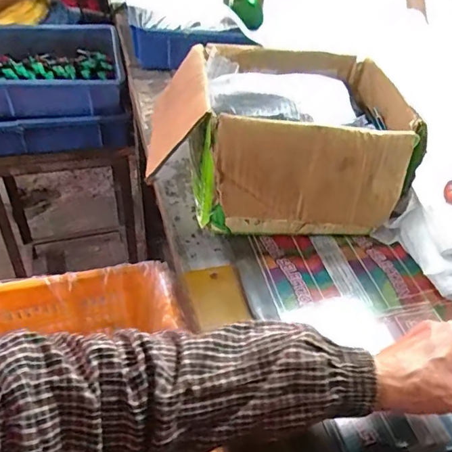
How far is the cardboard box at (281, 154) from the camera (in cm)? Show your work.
Endpoints: (150, 139), (426, 139)
True size ≈ 34.0 cm
Size in the image = 426 - 150 = 276 px
Focal length ≈ 470 px
Depth = focal length × true size / size in the image = 470 × 34.0 / 276 = 57.9 cm
